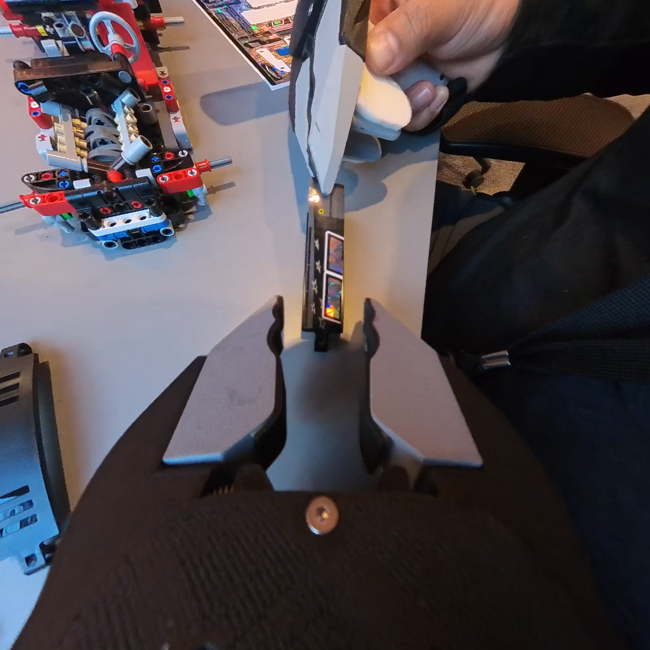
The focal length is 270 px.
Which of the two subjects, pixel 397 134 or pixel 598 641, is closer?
pixel 598 641

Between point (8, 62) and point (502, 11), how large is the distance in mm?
353

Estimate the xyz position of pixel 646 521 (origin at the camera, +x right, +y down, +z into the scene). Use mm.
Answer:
(120, 73, 102)

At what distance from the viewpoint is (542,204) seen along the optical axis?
0.179 metres

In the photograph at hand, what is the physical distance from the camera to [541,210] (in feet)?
0.577

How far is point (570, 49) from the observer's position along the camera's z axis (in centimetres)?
18.3

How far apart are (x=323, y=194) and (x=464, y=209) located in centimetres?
23.1

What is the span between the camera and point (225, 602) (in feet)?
0.132

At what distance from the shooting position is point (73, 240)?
0.552 ft

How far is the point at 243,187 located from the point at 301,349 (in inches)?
5.02

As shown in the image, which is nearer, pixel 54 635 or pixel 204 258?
pixel 54 635

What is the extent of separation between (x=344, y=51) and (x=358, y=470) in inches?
8.16

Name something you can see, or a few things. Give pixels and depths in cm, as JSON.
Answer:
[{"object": "black curved body panel", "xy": [21, 439], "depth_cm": 11.8}, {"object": "long black panel", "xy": [325, 267], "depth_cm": 14.9}, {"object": "instruction booklet", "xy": [260, 35], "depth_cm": 25.7}]

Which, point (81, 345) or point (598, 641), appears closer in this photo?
point (598, 641)

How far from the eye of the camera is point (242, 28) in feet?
0.843

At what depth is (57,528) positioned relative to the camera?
11.4cm

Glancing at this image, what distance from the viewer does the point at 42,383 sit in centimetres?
13.8

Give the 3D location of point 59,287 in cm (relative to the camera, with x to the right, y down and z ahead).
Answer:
(-15.3, -2.1, 15.8)
